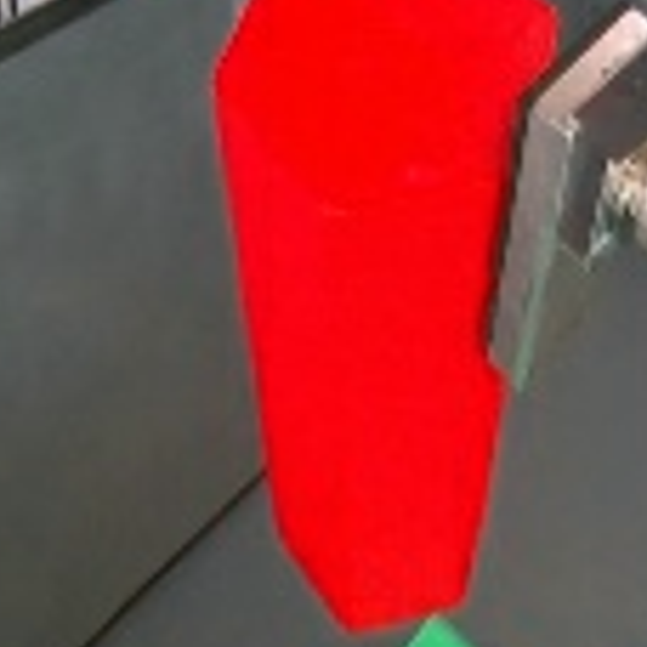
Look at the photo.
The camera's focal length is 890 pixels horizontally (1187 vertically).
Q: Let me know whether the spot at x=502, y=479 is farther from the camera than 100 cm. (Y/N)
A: N
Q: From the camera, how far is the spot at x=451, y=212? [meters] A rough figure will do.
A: I'd say 0.12 m.
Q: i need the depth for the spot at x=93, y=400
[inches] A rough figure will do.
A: It's about 18 in away.
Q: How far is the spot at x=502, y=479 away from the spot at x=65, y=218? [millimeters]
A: 262 mm
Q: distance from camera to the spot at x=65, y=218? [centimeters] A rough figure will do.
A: I'd estimate 45 cm.
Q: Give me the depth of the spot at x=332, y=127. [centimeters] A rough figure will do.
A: That's 12 cm.
